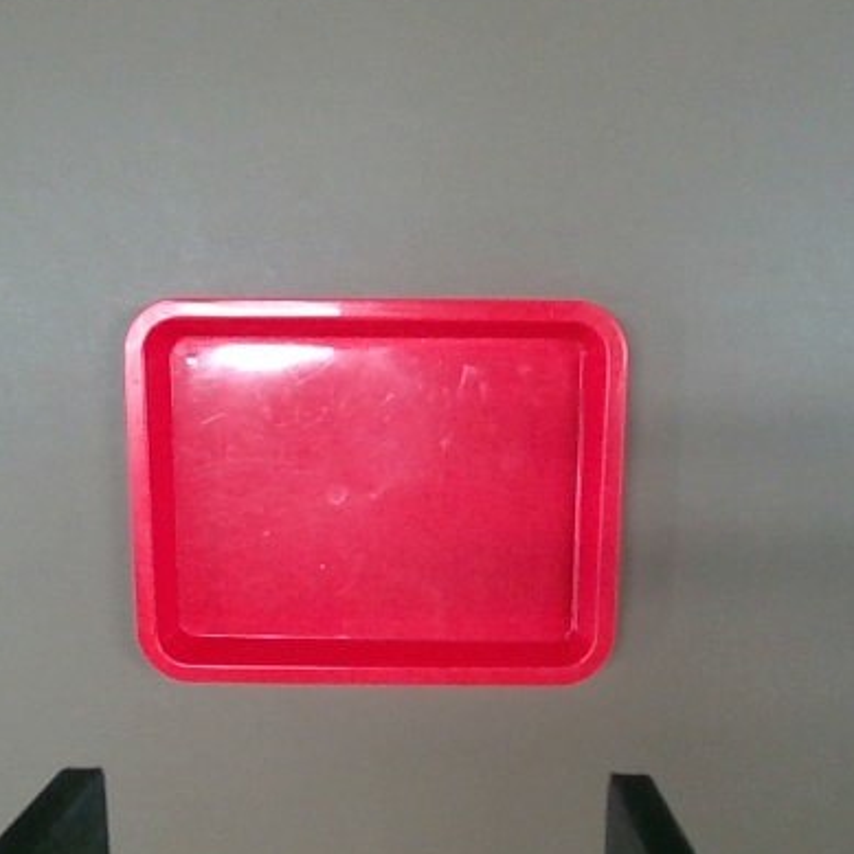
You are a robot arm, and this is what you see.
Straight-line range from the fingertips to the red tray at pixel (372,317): 43.9 centimetres.
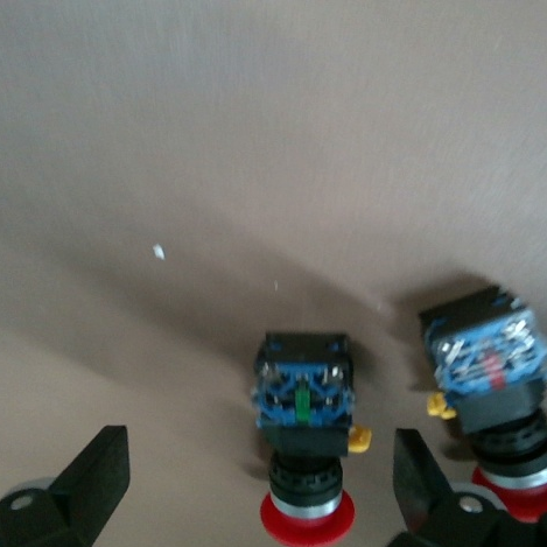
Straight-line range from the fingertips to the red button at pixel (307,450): 1.7 centimetres.
